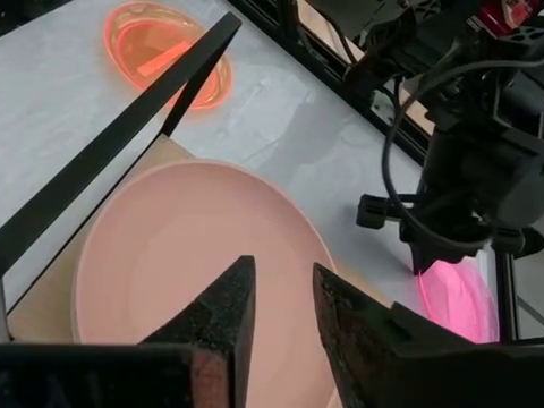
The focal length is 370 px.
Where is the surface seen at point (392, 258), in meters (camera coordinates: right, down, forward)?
(0.156, 0.072, 0.493)

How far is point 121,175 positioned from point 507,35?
359 mm

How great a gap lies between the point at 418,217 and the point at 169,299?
0.290m

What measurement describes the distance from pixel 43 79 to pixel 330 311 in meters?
0.361

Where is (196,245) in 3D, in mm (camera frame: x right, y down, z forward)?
(-54, 29, 259)

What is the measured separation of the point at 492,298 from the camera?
0.580 metres

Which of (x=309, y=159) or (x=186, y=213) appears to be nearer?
(x=186, y=213)

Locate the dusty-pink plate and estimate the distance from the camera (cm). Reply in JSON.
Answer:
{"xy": [185, 261], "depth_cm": 25.0}

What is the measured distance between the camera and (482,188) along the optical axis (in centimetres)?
35.1

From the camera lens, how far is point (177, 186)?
256mm

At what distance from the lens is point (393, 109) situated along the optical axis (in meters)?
0.624

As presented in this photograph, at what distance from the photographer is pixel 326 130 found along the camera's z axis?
542mm

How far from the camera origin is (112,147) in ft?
0.460

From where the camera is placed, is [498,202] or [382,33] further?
[382,33]

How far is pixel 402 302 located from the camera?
467mm

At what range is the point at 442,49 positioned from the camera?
48.5cm

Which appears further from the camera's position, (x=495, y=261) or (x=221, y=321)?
(x=495, y=261)

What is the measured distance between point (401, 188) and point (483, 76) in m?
0.251
